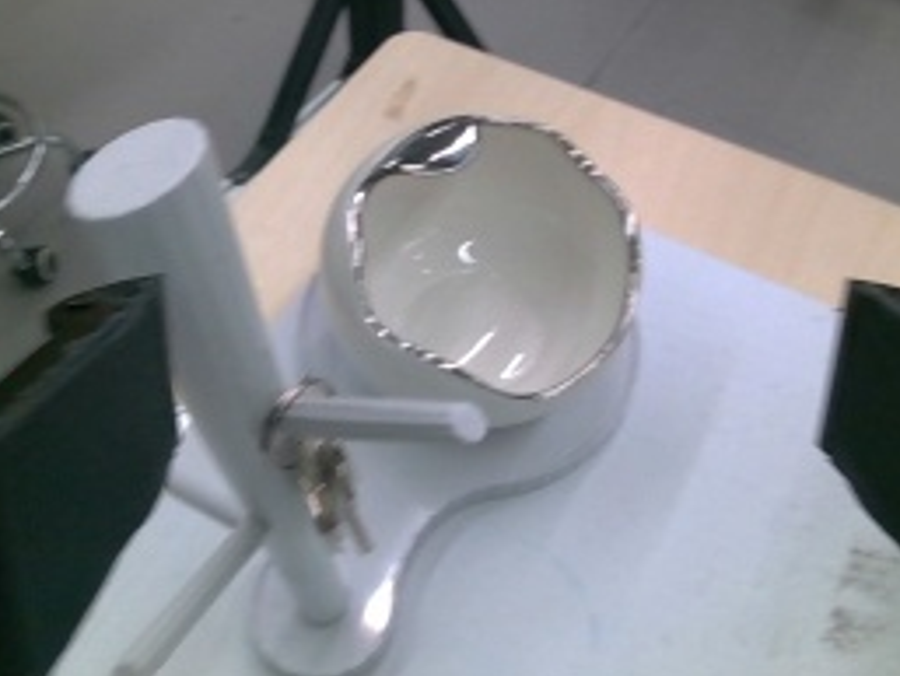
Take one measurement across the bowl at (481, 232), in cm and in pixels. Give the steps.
Actual span ≈ 13.1 cm
Edge pixels: (327, 222), (630, 308)
Apparent span = √((630 − 327)² + (308 − 222)²) = 315 px
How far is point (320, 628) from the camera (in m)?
0.295
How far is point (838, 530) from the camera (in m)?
0.335
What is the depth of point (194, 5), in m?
1.606
